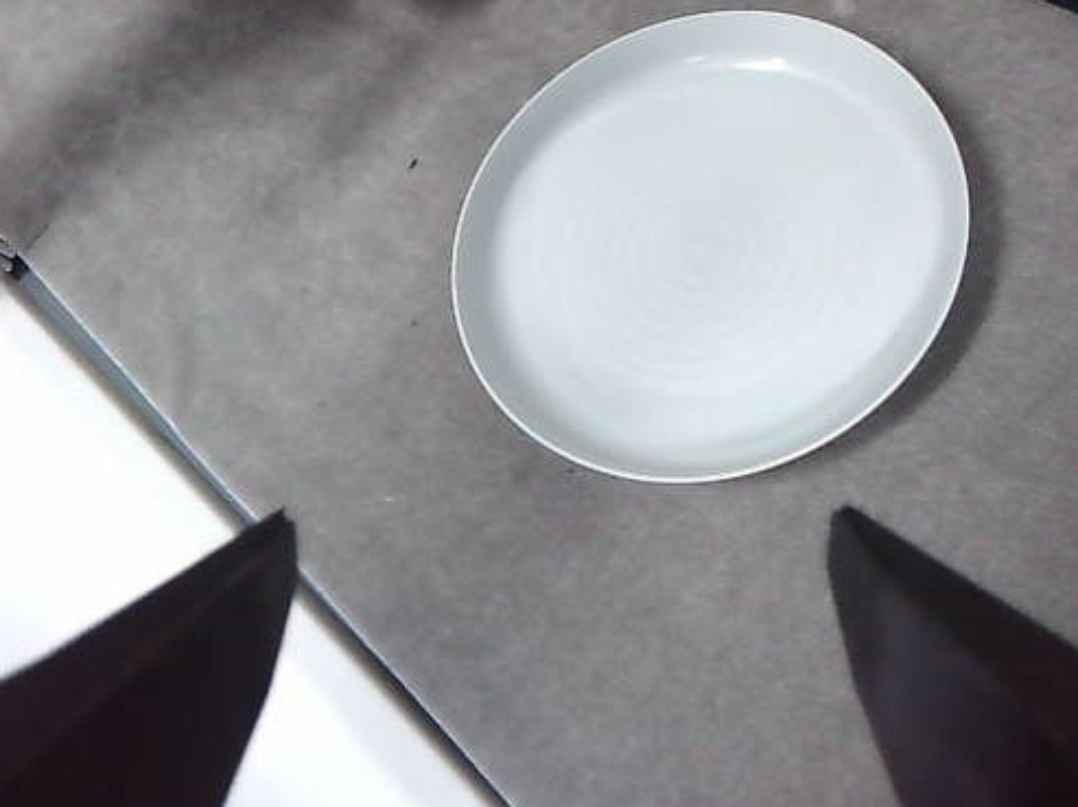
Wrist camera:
From the lens, the plate is about 36 cm away.
The width of the plate is 19 cm.
